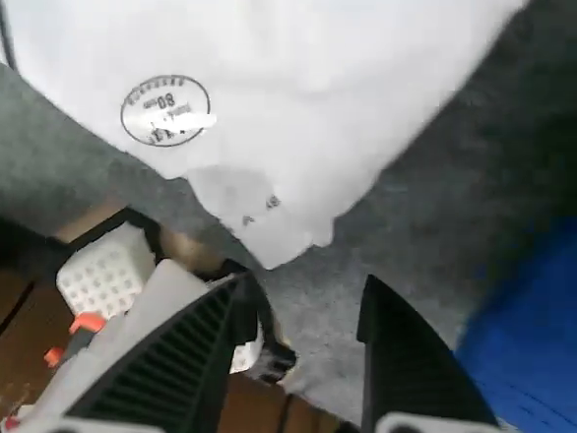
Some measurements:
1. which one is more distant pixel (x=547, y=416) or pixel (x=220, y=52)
Pixel (x=547, y=416)
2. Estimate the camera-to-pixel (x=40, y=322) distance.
26.5cm
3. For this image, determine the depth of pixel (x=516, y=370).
16.0cm
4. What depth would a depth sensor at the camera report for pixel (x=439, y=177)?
15.5cm
